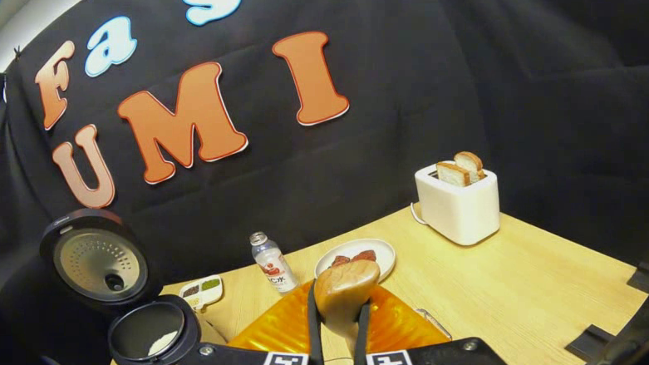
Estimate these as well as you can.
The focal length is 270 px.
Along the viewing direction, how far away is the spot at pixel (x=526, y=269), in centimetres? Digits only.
38.1
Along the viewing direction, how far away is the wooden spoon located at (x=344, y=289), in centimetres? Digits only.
11.0
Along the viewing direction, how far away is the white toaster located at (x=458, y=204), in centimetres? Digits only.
49.8
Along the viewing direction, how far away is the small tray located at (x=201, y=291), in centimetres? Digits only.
69.1
